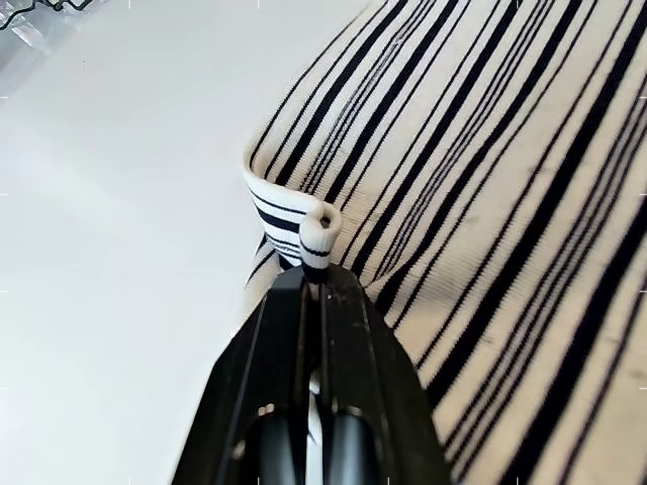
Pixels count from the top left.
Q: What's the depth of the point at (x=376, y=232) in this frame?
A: 10.5 cm.
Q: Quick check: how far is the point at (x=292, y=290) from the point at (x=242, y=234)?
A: 5.5 cm.
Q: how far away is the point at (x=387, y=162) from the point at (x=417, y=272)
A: 4.5 cm.
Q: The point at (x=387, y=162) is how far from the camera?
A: 11.4 cm.
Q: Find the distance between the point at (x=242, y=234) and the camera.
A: 12.1 cm.
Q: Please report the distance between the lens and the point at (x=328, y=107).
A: 13.2 cm.
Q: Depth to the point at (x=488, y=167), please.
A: 10.2 cm.
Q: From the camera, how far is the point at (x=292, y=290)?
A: 7.5 cm.
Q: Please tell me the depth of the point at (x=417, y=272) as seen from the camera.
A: 9.6 cm.
